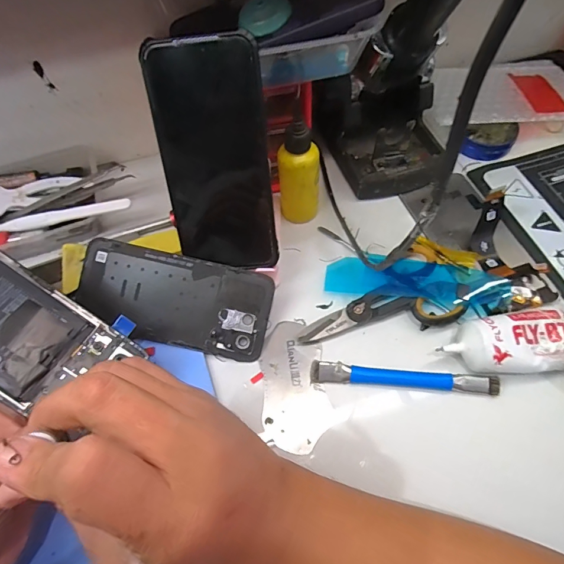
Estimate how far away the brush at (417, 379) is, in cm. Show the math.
Opposite edges: (310, 372), (500, 385)
Real size parallel to the image plane: about 14.5 cm
Size in the image = sqrt((500 - 310)^2 + (385 - 372)^2) = 190 px
Focal length: about 390 px
Depth = focal length * real size / size in the image = 390 * 14.5 / 190 = 29.8 cm
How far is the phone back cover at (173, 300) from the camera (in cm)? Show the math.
Opposite edges: (80, 279), (268, 322)
Real size parallel to the image plane: about 15.7 cm
Size in the image = sqrt((268 - 80)^2 + (322 - 279)^2) = 193 px
Depth = focal length * real size / size in the image = 390 * 15.7 / 193 = 31.7 cm
